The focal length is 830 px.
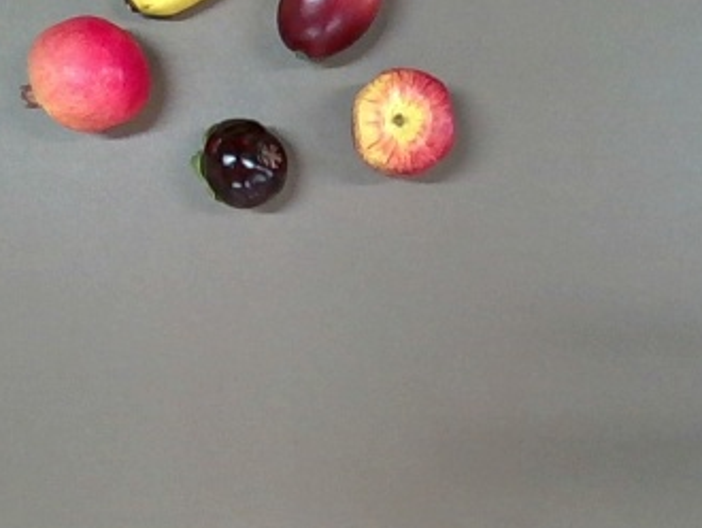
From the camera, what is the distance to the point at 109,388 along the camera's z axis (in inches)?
24.88

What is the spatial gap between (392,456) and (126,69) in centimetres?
33.7

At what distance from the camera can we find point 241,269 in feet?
2.031

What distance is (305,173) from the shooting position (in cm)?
61.2

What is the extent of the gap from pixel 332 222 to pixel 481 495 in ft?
0.774

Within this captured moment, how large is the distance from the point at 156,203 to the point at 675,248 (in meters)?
0.380

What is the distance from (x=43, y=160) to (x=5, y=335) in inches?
5.43

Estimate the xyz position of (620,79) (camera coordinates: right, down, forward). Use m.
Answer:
(0.188, -0.127, 0.594)

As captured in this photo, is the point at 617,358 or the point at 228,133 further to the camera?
the point at 617,358

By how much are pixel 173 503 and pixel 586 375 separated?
0.334 meters

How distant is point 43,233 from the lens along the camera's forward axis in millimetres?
626

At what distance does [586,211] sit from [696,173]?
8.1 cm

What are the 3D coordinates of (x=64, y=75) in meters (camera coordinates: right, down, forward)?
(-0.188, -0.122, 0.551)

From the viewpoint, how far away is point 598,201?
60.0 cm

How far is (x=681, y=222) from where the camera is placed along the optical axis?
23.51 inches

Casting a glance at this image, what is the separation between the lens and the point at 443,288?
2.004 feet

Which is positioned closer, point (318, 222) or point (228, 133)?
point (228, 133)

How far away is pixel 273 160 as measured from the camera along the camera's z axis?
565 mm

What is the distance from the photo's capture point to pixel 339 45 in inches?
22.37

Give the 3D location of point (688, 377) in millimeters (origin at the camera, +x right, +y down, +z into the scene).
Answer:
(249, 85, 604)

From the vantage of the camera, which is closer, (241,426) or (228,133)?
(228,133)
